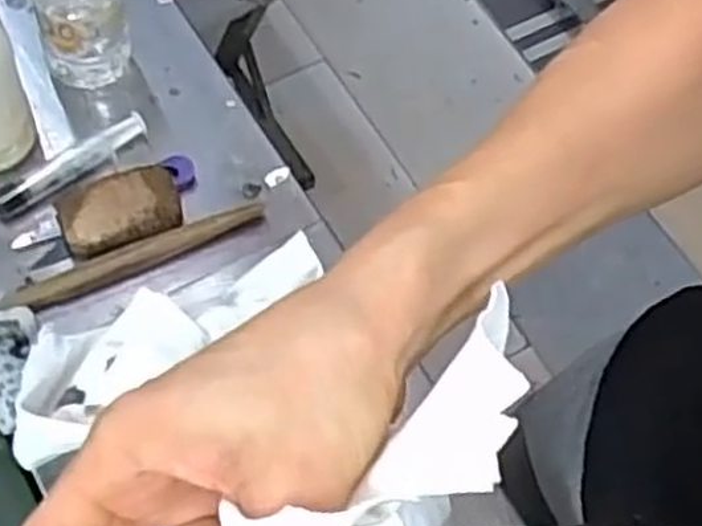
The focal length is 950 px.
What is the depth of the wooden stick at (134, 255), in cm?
58.4
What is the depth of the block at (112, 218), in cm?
58.7
